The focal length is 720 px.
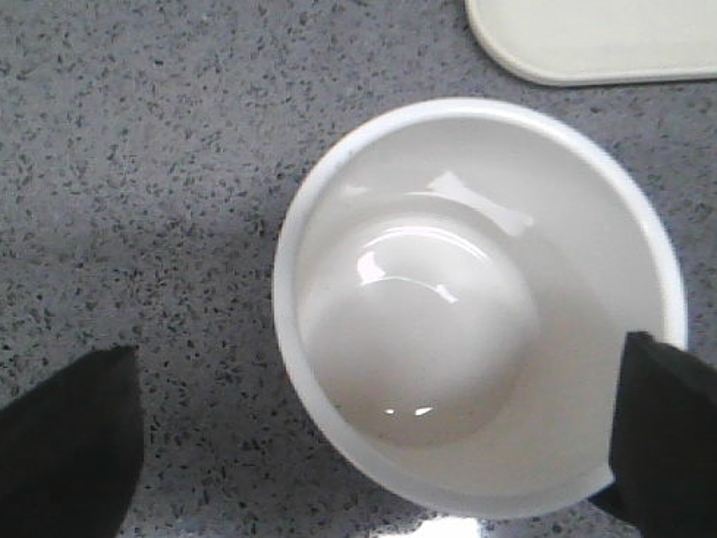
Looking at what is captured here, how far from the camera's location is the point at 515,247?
222 mm

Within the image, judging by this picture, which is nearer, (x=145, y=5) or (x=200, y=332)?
(x=200, y=332)

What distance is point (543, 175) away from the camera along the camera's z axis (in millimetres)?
185

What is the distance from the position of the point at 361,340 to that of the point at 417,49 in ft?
0.366

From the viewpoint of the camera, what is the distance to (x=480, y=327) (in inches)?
9.59

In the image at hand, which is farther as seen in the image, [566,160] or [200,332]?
[200,332]

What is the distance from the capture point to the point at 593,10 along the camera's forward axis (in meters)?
0.277

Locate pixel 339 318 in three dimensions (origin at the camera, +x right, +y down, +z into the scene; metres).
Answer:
(-0.006, 0.016, 0.239)

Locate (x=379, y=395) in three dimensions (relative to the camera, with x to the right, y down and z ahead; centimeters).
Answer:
(0.7, 4.1, 23.6)

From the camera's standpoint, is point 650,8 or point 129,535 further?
point 650,8

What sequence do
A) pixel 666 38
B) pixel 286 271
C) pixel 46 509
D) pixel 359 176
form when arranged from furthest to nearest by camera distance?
pixel 666 38
pixel 359 176
pixel 286 271
pixel 46 509

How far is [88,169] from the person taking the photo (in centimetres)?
24.3

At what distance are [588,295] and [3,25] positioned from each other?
0.215 m

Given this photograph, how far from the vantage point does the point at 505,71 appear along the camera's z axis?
0.877 ft

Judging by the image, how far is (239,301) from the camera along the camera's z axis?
239 millimetres

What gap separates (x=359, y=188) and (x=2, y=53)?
0.477ft

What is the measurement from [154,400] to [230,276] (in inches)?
1.78

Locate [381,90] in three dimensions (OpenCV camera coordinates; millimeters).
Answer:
(9, -66, 260)

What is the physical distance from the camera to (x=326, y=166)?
16.2 cm

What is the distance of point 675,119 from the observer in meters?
0.270

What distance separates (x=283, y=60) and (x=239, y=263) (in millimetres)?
77

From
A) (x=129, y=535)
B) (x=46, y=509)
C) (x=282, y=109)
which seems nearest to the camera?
(x=46, y=509)

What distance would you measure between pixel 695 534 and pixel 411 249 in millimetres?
165
